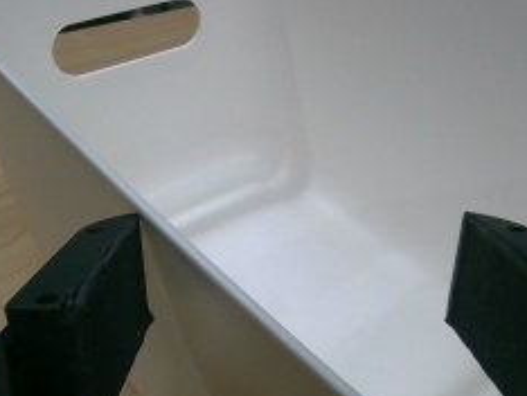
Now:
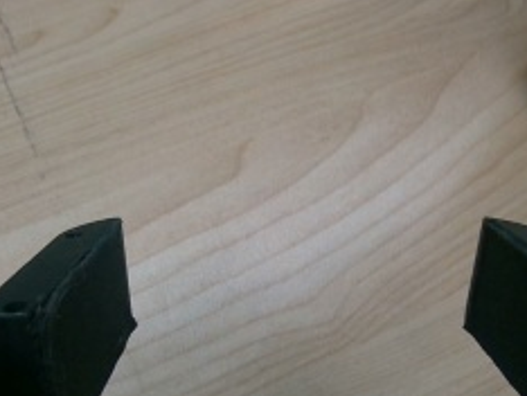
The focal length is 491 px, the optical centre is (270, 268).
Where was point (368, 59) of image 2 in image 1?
hidden
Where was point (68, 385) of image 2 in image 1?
on the gripper
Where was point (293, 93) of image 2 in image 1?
hidden
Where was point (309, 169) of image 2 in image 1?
out of view
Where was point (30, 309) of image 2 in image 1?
on the gripper
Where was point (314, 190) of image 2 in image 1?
out of view
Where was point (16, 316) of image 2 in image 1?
on the gripper
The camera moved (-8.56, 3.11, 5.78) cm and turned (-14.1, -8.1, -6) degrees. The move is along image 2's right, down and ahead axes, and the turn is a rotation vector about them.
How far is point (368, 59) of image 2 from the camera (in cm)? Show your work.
Same point in image 1: hidden, so can't triangulate
Estimated depth ~ 20.9 cm
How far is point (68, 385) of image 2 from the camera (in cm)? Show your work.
Same point in image 1: it moves with the camera, so can't triangulate
Estimated depth ~ 7.6 cm
